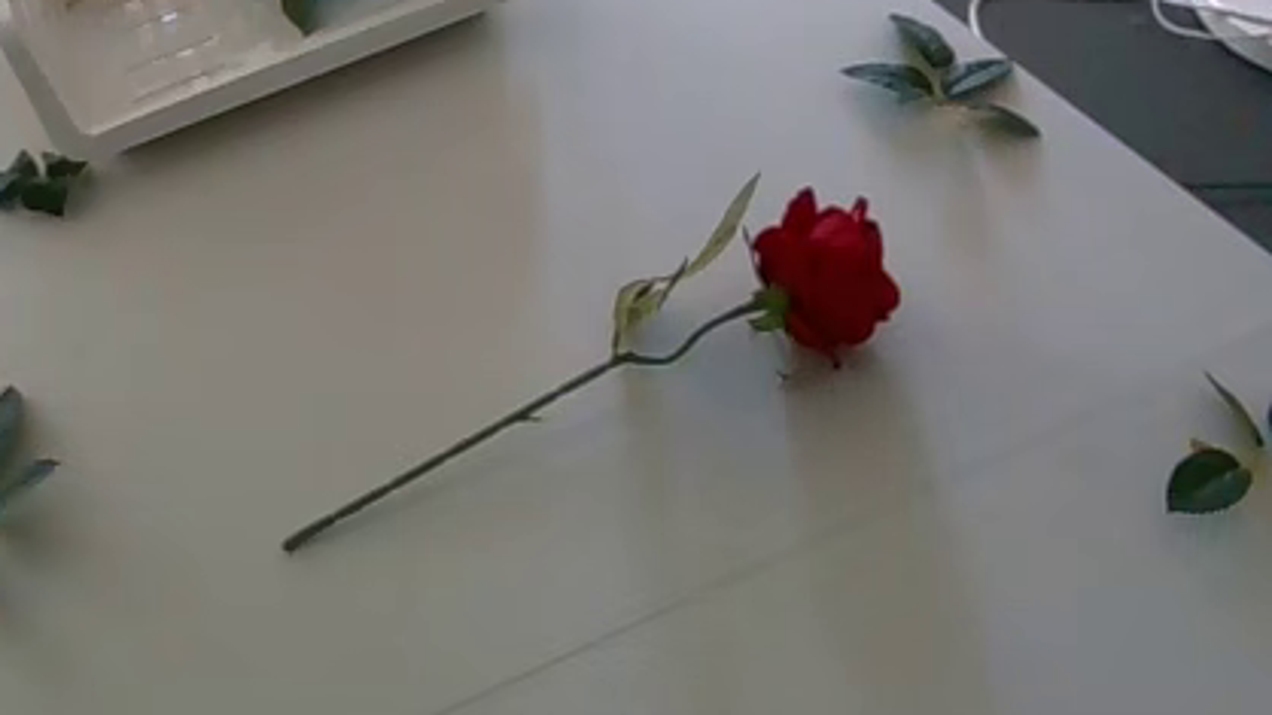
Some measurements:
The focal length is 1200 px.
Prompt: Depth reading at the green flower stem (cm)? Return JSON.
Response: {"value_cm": 63.8}

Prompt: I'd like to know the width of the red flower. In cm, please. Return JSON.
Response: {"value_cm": 6.6}

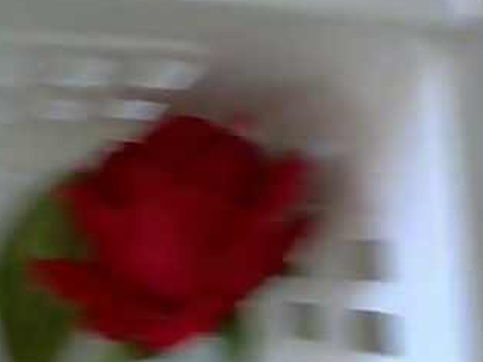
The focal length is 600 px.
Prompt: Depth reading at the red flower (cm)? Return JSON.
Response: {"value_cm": 16.9}

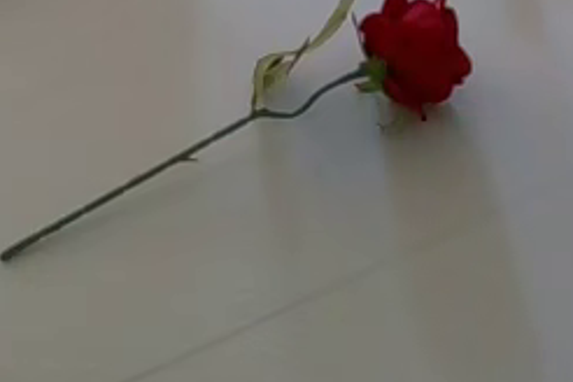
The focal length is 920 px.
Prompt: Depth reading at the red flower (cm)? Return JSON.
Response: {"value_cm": 58.6}

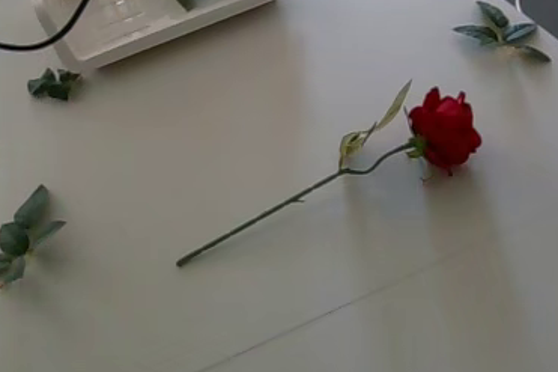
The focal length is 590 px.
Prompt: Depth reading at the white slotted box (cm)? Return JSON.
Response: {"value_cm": 96.4}

